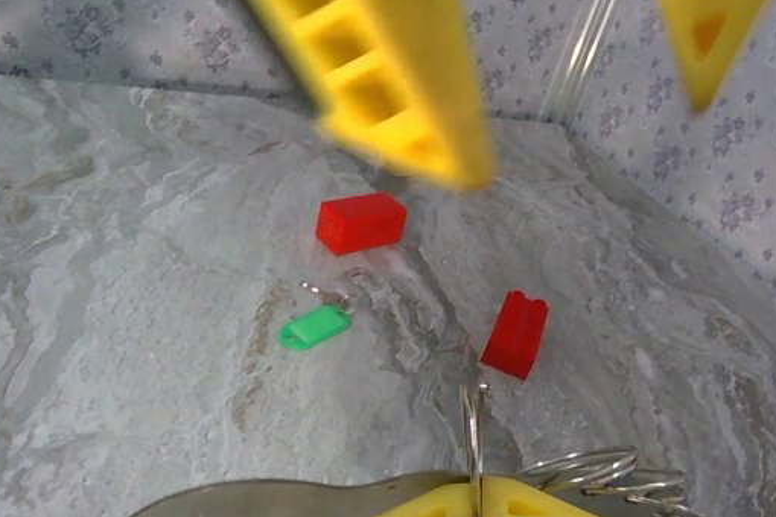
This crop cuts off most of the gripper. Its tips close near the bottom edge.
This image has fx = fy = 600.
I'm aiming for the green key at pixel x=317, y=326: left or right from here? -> Left, judging by the image.
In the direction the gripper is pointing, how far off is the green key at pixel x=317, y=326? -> Roughly 24.6 cm.
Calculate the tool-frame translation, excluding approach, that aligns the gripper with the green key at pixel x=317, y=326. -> Go 9.2 cm to the left and 10.2 cm down.
